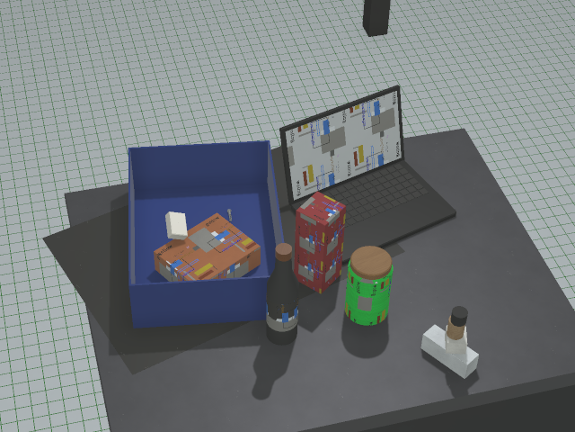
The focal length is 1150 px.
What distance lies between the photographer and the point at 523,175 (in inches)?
150.46

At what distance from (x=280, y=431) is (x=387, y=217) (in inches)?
23.28

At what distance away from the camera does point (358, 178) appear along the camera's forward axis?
8.293 feet

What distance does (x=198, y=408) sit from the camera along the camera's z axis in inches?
81.96

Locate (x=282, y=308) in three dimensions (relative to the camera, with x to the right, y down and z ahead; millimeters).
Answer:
(-9, 170, 2120)

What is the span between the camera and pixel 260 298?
7.199 ft

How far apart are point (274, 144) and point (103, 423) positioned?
1249 millimetres

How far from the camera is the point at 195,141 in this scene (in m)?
3.913

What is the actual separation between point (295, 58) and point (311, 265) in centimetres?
212.8

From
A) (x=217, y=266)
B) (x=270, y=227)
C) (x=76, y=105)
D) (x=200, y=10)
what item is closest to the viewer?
(x=217, y=266)

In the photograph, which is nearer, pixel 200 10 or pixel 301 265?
pixel 301 265

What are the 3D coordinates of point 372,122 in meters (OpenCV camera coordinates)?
(0.184, -0.202, 2.485)

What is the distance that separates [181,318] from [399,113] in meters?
0.688

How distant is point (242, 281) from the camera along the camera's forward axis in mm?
2157

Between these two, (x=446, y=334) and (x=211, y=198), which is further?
(x=211, y=198)

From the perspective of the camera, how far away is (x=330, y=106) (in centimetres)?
406.8

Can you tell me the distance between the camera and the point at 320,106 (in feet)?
13.344

